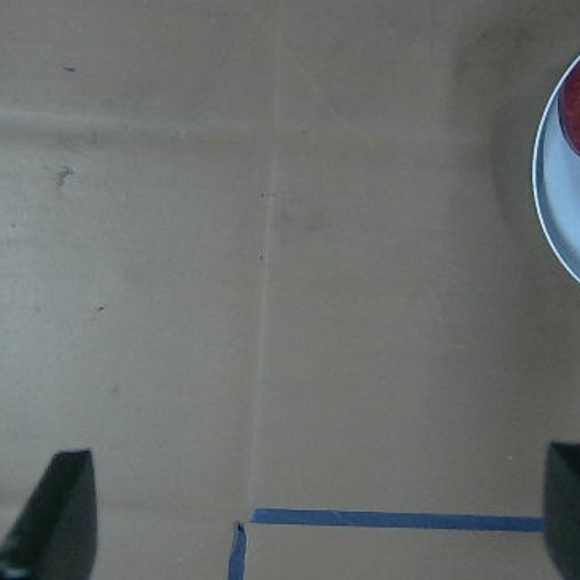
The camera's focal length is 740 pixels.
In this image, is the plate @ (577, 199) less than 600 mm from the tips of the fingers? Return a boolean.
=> True
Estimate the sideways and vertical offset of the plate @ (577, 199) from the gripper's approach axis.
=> Right by 171 mm, then up by 30 mm
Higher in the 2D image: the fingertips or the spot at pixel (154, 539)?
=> The fingertips
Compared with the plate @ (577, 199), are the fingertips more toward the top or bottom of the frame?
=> Bottom
